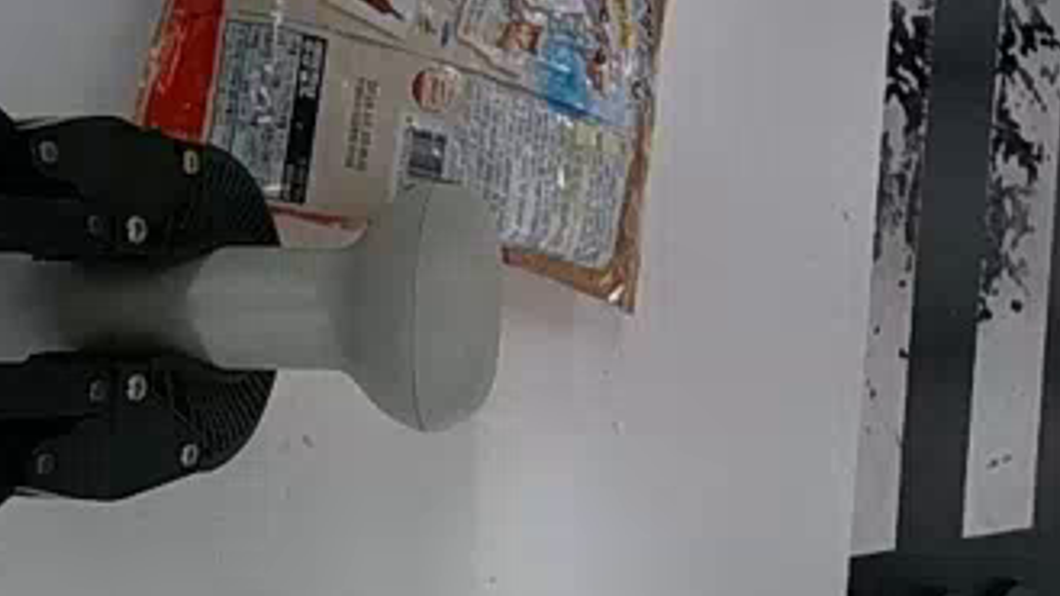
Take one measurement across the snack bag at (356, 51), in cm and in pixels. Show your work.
True size ~ 20.3 cm
Endpoints: (173, 0), (651, 135)
Apparent size = sqrt((651 - 173)**2 + (135 - 0)**2) = 497 px
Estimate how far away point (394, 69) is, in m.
0.256
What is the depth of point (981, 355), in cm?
198.5
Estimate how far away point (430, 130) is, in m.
0.264
